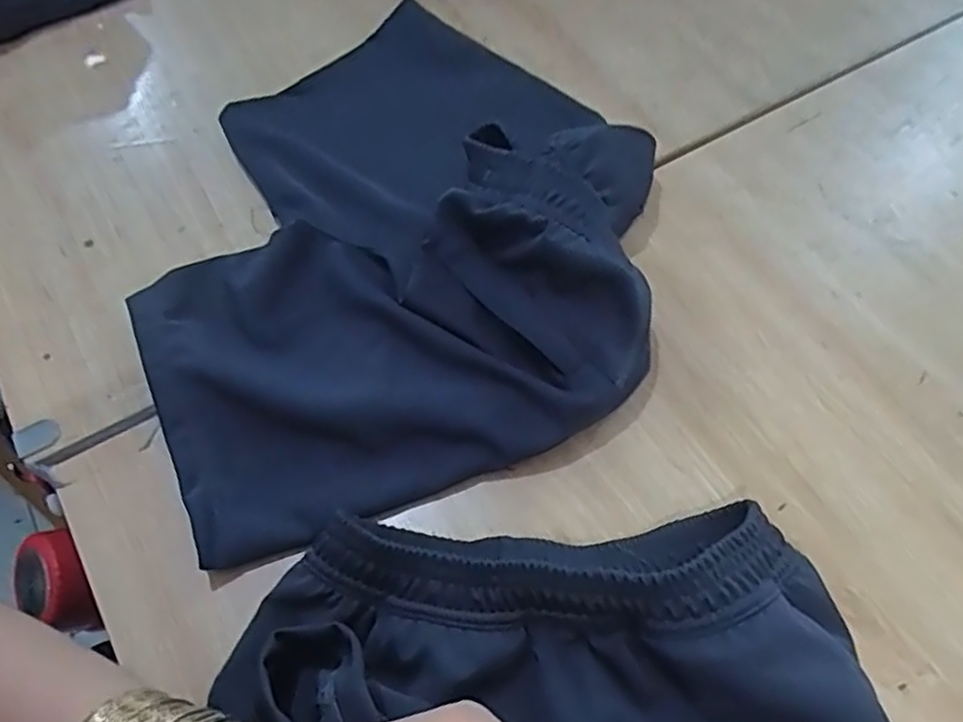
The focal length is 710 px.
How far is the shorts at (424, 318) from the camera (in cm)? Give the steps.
Opposite edges: (400, 3), (397, 510)
Real size ≈ 34.6 cm
Size in the image = √((400 - 397)² + (510 - 3)²) = 507 px
Depth = focal length · real size / size in the image = 710 · 34.6 / 507 = 48.5 cm
